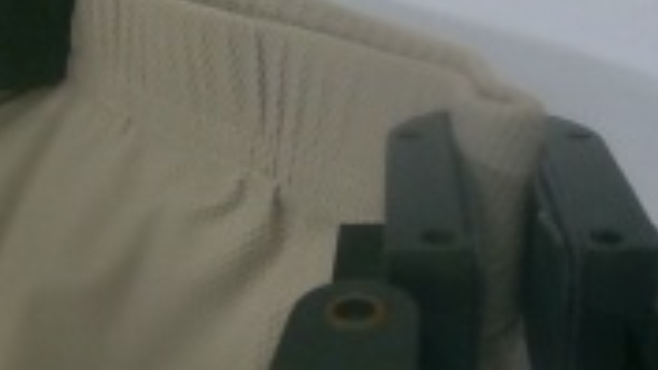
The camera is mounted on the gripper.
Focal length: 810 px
is the garment at (91, 248) further away than 6.6 centimetres from cam
(a) Yes
(b) No
=> a
Tell me if point (338, 338) is nearer to the camera than 4 centimetres.
(a) Yes
(b) No
=> b
Can you see whether point (532, 76) or point (592, 368) is farther from the camera?
(a) point (532, 76)
(b) point (592, 368)
=> a
